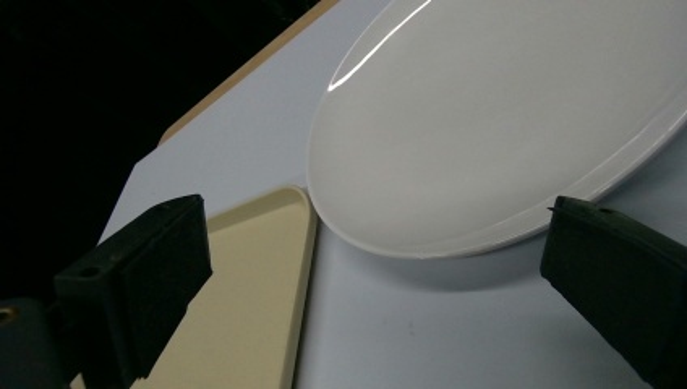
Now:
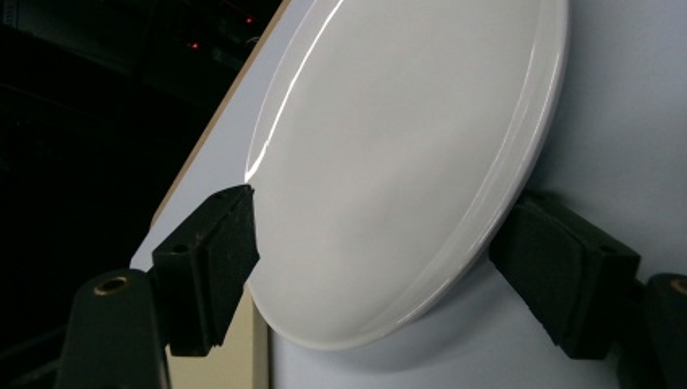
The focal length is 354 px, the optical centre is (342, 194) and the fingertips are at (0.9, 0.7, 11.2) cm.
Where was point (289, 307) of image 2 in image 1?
[340, 210]
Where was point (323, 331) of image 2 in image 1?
[367, 237]
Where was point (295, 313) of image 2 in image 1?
[344, 218]
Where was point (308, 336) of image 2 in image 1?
[354, 235]
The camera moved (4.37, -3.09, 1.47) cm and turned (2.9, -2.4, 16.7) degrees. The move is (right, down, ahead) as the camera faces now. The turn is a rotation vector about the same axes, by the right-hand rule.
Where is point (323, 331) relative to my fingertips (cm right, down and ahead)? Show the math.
In image 1: (367, 237)
Lens distortion: small
With the camera's turn undone = (367, 237) rotated by (-2.9, 2.4, -16.7) degrees = (396, 244)
Shift in y = 244 - 331 = -87 px
Pixels from centre = 244 - 194 = 50 px
Depth = (focal length * move down - pixels from centre * move ahead) / shift = (354 * (-3.09) - 50 * 1.47) / (-87) = (-1093.86 - 73.5) / (-87) = -1167.36 / (-87) = 13.4 cm
Right of the camera = (x - centre x) * depth / focal length = (323 - 342) * 13.4 / 354 = -0.7 cm
Down from the camera = (y - centre y) * depth / focal length = (331 - 194) * 13.4 / 354 = 5.2 cm
From the fingertips = (right, down, depth) - fingertips = (-0.7, 5.2, 13.4) - (0.9, 0.7, 11.2) = (-1.6, 4.5, 2.2) cm
Would closing now pinch that exact spot? no
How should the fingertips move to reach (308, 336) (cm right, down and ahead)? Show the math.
In image 1: (354, 235)
Lens distortion: small
With the camera's turn undone = (354, 235) rotated by (-2.9, 2.4, -16.7) degrees = (383, 246)
Shift in y = 246 - 336 = -90 px
Pixels from centre = 246 - 194 = 52 px
Depth = (focal length * move down - pixels from centre * move ahead) / shift = (354 * (-3.09) - 52 * 1.47) / (-90) = (-1093.86 - 76.44) / (-90) = -1170.3 / (-90) = 13.0 cm
Right of the camera = (x - centre x) * depth / focal length = (308 - 342) * 13.0 / 354 = -1.2 cm
Down from the camera = (y - centre y) * depth / focal length = (336 - 194) * 13.0 / 354 = 5.2 cm
From the fingertips = (right, down, depth) - fingertips = (-1.2, 5.2, 13.0) - (0.9, 0.7, 11.2) = (-2.1, 4.5, 1.8) cm
Would closing now pinch that exact spot? no
